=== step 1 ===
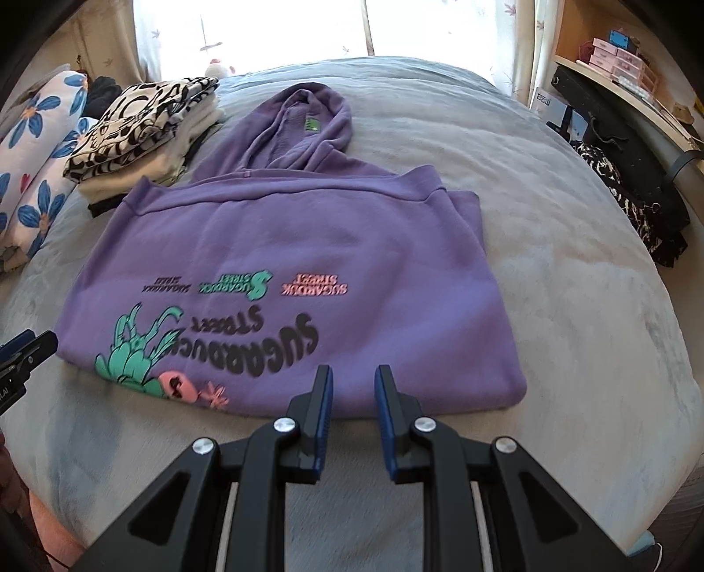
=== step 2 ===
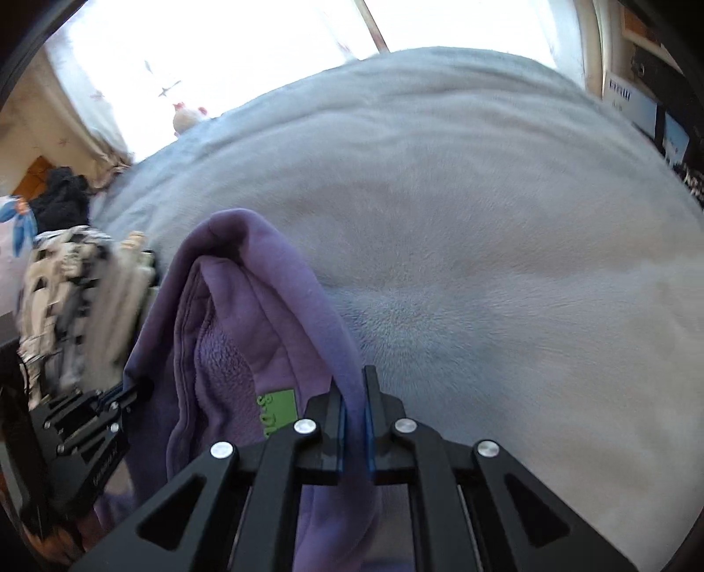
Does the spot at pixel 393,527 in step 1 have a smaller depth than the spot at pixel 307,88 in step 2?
yes
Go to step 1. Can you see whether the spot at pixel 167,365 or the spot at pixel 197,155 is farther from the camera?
spot at pixel 197,155
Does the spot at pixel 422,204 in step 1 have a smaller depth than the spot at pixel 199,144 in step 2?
yes
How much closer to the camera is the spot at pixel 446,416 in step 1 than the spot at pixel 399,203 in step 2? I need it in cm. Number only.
6.5
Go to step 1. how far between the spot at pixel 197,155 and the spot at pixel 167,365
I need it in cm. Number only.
43.6
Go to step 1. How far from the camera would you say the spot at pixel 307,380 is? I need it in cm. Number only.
16.4
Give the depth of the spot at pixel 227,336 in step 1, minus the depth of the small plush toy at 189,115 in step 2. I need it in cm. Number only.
-48.3
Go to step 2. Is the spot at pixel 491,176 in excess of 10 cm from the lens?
yes
